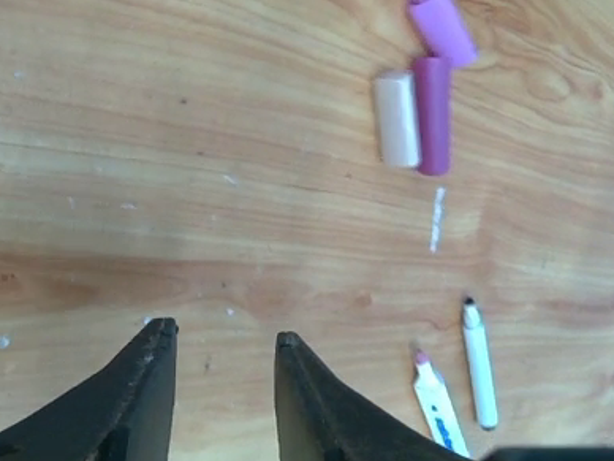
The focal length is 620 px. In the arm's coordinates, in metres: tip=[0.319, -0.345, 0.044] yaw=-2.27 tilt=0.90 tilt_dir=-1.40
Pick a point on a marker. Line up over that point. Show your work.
Marker: pixel (475, 338)
Where the gripper would land: (157, 312)
Error right in the picture ≈ 0.163 m
Error up in the picture ≈ -0.040 m
Picture right, in the arm's axes = (cos(yaw), sin(yaw)) = (cos(-2.27), sin(-2.27)) = (-0.644, -0.765)
Picture up, in the arm's axes = (-sin(yaw), cos(yaw)) = (0.765, -0.644)
Move = error right * picture right + error up * picture up = 0.163 * (-0.644, -0.765) + (-0.040) * (0.765, -0.644) = (-0.136, -0.099) m
Target = tip + move = (0.319, -0.345) + (-0.136, -0.099) = (0.183, -0.444) m
Distance to move = sqrt((-0.136)^2 + (-0.099)^2) = 0.168 m
Lined up before moving (within 0.02 m)? 0.168 >= 0.02, so no
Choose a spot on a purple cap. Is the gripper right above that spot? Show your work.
Purple cap: pixel (432, 10)
Where the gripper would land: (157, 312)
Error right in the picture ≈ 0.094 m
Error up in the picture ≈ 0.088 m
Picture right, in the arm's axes = (cos(yaw), sin(yaw)) = (cos(-2.27), sin(-2.27)) = (-0.644, -0.765)
Picture up, in the arm's axes = (-sin(yaw), cos(yaw)) = (0.765, -0.644)
Move = error right * picture right + error up * picture up = 0.094 * (-0.644, -0.765) + 0.088 * (0.765, -0.644) = (0.007, -0.129) m
Target = tip + move = (0.319, -0.345) + (0.007, -0.129) = (0.326, -0.474) m
Distance to move = sqrt(0.007^2 + (-0.129)^2) = 0.129 m
Lined up (within 0.02 m)? 0.129 >= 0.02, so no
